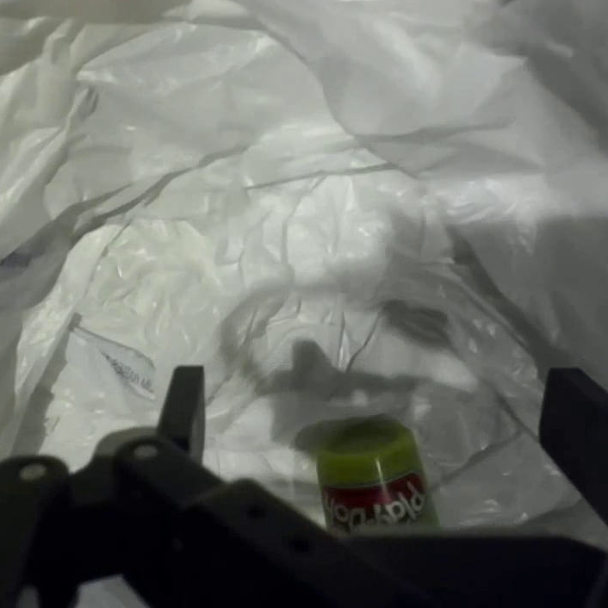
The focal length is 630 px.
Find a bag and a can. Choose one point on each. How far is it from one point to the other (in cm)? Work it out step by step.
Bag: pixel (378, 204), depth ≈ 22.6 cm
Can: pixel (375, 490), depth ≈ 21.9 cm
Difference across the image ≈ 10.0 cm
Depth difference = 22.6 − 21.9 = 0.7 cm
Total distance = √(difference across the image² + depth difference²) = √(10.0² + 0.7²) = 10.0 cm
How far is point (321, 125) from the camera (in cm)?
21.8
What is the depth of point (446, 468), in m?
0.249
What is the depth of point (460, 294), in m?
0.229
